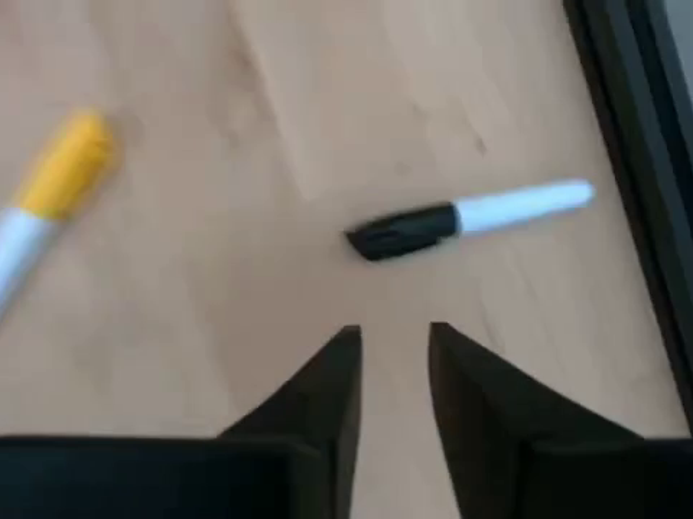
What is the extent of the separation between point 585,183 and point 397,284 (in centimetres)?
7.3

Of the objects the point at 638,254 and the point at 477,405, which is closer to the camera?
the point at 477,405

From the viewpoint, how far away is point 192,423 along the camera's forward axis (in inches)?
6.01

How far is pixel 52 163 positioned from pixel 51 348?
59 mm

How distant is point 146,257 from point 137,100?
0.166ft

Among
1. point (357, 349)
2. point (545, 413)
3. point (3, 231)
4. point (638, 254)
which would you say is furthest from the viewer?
point (638, 254)

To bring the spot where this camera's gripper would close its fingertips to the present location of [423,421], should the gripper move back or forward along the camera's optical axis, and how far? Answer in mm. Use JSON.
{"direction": "forward", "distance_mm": 49}

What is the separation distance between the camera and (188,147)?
0.151 metres

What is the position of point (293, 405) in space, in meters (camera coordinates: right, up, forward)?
(-0.007, -0.021, 0.066)

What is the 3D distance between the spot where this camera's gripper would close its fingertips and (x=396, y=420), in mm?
61

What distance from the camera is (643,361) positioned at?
164 millimetres

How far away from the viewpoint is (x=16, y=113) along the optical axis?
5.75 inches

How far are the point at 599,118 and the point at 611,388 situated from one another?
95mm

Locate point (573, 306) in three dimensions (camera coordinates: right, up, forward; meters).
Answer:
(0.079, -0.016, 0.162)

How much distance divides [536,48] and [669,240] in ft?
0.259

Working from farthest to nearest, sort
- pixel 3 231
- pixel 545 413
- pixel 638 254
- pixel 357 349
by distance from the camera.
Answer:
pixel 638 254, pixel 3 231, pixel 357 349, pixel 545 413

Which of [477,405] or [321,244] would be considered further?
[321,244]

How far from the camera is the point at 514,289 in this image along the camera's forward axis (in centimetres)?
16.0

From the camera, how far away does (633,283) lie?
16.3 centimetres

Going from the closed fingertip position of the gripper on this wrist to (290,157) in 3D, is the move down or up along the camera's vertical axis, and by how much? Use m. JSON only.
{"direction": "up", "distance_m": 0.052}

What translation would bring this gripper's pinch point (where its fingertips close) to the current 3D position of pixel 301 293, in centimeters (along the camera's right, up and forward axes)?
(-2.6, 0.8, 4.5)

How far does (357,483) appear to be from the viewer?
15.7 cm

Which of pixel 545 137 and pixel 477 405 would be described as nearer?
pixel 477 405

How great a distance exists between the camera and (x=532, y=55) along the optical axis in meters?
0.159

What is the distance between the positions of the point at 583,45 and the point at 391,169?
79 millimetres

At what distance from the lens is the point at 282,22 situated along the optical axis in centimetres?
15.2

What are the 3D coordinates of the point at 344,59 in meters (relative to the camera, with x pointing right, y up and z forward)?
(-0.001, 0.066, 0.154)
